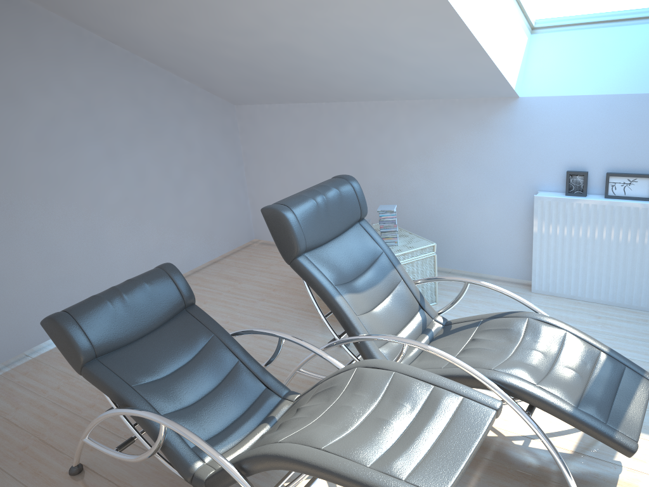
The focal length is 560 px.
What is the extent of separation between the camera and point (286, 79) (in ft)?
15.4

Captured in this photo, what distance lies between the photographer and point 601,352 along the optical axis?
9.18 ft

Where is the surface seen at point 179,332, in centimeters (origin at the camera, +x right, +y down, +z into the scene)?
(-77, 47, 296)

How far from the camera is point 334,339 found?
304 centimetres

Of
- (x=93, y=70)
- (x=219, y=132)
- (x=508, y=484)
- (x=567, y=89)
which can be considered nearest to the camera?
(x=508, y=484)

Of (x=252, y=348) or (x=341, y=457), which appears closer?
(x=341, y=457)

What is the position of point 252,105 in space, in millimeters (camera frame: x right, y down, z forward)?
(-722, -1383, 5640)

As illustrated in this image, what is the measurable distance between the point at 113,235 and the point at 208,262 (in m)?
1.16

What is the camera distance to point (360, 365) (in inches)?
97.5

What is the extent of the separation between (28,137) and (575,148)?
3969 millimetres

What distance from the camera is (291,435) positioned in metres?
2.09

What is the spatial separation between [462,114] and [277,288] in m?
2.15

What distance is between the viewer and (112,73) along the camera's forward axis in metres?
4.61

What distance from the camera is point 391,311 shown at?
322 cm

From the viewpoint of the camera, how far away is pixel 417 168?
4814mm

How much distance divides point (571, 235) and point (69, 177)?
152 inches

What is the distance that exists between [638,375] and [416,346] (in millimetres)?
1098

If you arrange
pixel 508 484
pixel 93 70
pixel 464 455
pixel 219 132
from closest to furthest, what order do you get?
pixel 464 455 → pixel 508 484 → pixel 93 70 → pixel 219 132

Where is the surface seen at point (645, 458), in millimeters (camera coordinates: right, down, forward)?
(1545, 1032, 2704)

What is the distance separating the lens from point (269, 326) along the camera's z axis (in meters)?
4.37

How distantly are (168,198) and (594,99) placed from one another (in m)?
3.62

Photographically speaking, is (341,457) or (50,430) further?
(50,430)

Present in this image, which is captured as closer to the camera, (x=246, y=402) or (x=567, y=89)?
(x=246, y=402)
